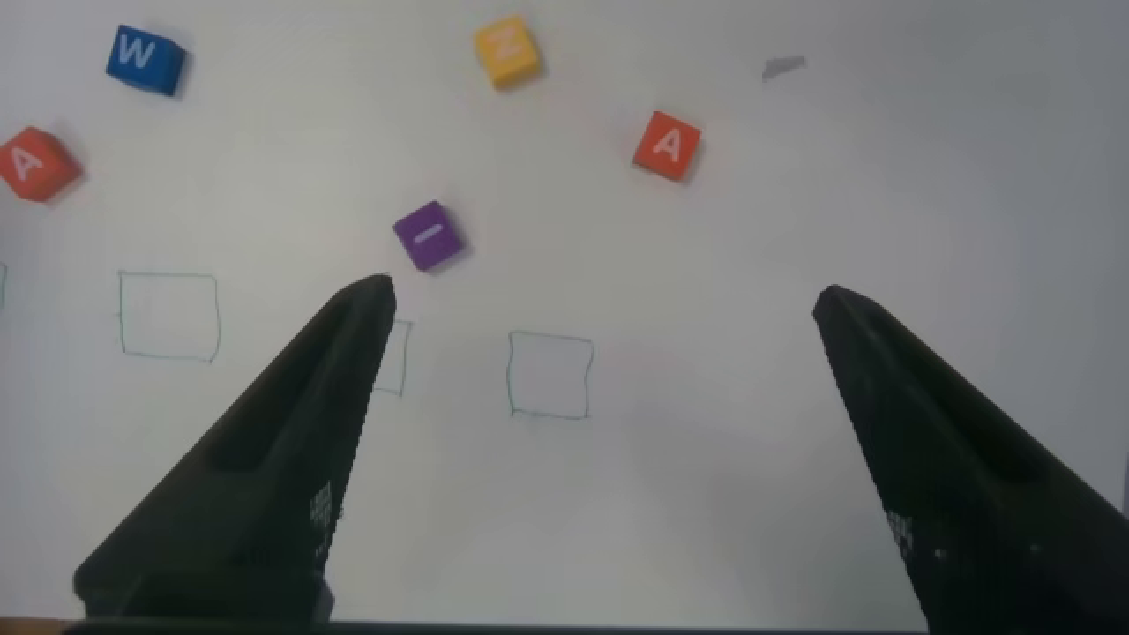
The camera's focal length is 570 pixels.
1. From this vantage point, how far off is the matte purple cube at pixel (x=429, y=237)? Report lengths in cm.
Approximately 32.5 centimeters.
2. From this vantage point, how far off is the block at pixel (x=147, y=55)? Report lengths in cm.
Approximately 32.1 centimeters.
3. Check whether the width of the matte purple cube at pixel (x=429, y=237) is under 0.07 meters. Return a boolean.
true
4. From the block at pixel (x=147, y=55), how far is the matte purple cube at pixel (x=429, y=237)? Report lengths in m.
~0.190 meters
